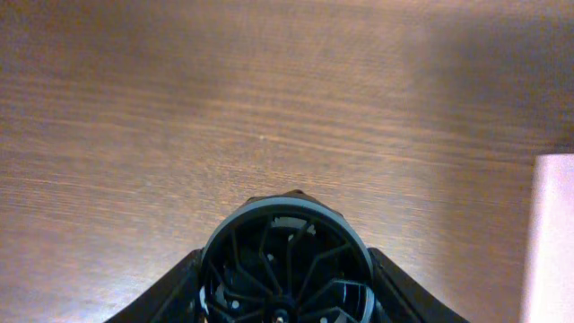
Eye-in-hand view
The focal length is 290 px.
When you look at this photo, can you tell me which of the two, the point at <373, 286> or the box wall at <552, 242>, is positioned farther away from the camera that took it? The box wall at <552, 242>.
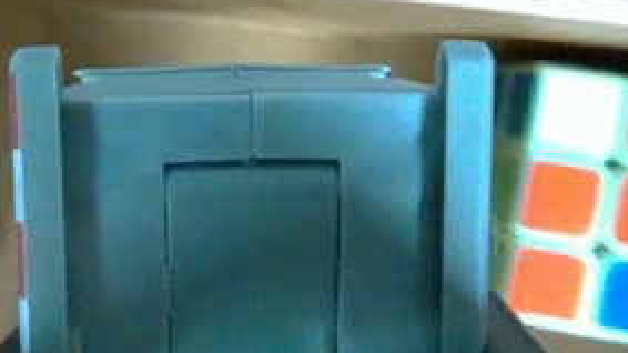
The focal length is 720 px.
When you look at this photo, can you tell me which of the two, the point at <409, 187> or the point at <558, 285>, is positioned farther away from the camera that took it? The point at <558, 285>.
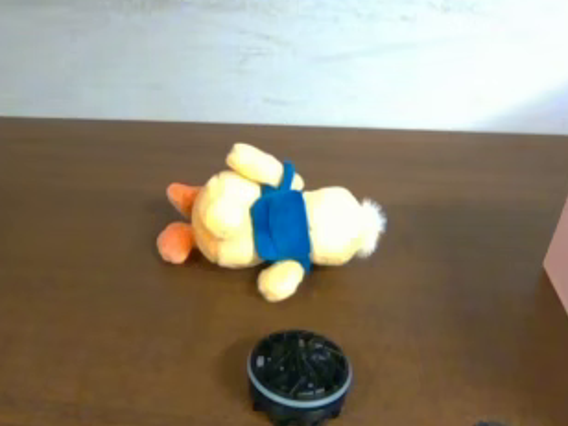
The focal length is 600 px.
When you look at this photo, can you tell me which of the two, the pale wall at <235, 6> or the point at <146, 314>, is positioned farther away from the camera that took it? The pale wall at <235, 6>.
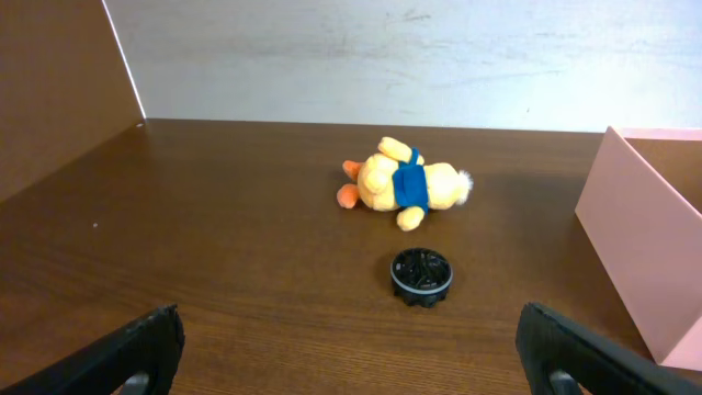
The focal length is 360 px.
When you look at this photo, can you tell me which of the two, the black cap at <421, 275> or the pale wall at <383, 55>, is positioned farther away from the camera that took it? The pale wall.
